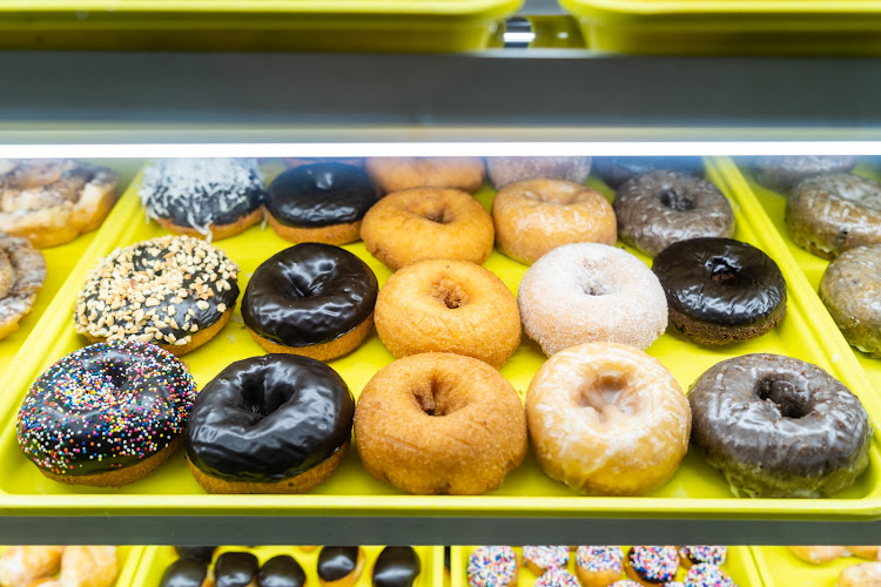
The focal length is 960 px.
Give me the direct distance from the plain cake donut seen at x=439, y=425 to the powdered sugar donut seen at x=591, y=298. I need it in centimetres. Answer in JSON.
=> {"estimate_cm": 12.7}
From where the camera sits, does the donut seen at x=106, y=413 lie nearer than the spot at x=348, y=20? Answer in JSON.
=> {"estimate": false}
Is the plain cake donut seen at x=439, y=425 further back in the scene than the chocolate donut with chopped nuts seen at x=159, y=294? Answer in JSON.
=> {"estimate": false}
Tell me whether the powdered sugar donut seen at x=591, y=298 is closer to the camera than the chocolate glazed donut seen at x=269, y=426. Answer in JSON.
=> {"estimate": false}
